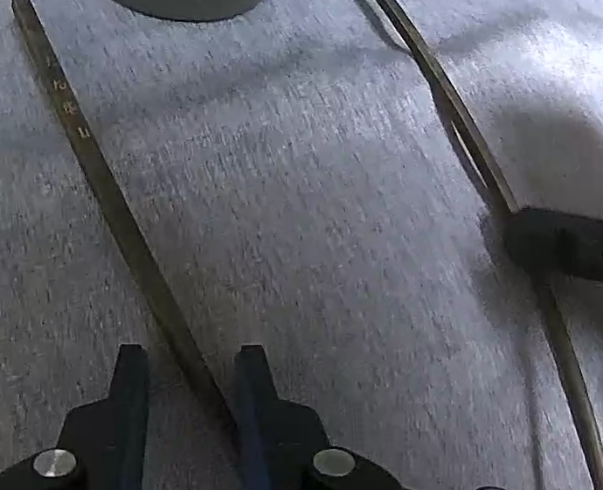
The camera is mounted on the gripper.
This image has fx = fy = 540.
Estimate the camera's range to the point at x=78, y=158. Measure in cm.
14.3
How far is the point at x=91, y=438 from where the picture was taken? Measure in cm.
8.3
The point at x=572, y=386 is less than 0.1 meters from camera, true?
no
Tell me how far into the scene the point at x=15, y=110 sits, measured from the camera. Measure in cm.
14.4
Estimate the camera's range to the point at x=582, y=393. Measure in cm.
16.3
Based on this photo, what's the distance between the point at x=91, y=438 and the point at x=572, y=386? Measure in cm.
15.3
